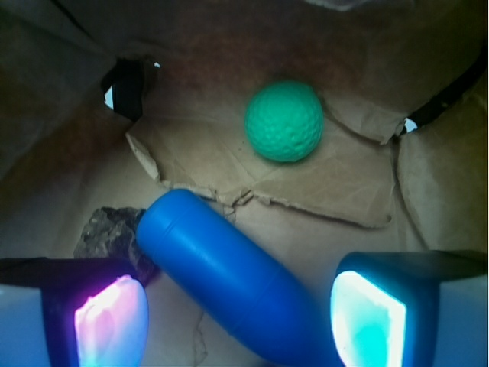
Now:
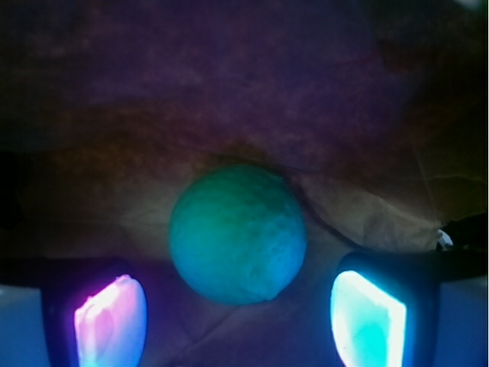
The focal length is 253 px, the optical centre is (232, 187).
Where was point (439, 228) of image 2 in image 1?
[405, 117]
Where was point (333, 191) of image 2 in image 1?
[343, 99]
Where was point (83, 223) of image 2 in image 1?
[182, 118]
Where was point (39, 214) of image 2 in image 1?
[152, 112]
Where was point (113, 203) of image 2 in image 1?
[202, 106]
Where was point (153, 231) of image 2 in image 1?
[228, 124]
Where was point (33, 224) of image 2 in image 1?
[147, 118]
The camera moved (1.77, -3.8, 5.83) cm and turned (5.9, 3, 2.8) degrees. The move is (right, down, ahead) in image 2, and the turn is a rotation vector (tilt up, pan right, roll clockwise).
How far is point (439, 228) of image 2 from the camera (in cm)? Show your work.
Same point in image 1: (405, 117)
Lens distortion: too large to triangulate
Depth ~ 7.0 cm
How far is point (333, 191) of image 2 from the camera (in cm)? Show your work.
Same point in image 1: (343, 99)
Lens distortion: small
Without the rotation = (343, 99) rotated by (-5.9, -3, -2.8) degrees = (321, 124)
Disparity in y = 124 - 191 = -67 px
Pixels from centre = 124 - 187 = -63 px
Depth = (focal length * move down - pixels from centre * move ahead) / disparity = (253 * (-3.8) - (-63) * 5.83) / (-67) = (-961.4 - (-367.29)) / (-67) = -594.11 / (-67) = 8.9 cm
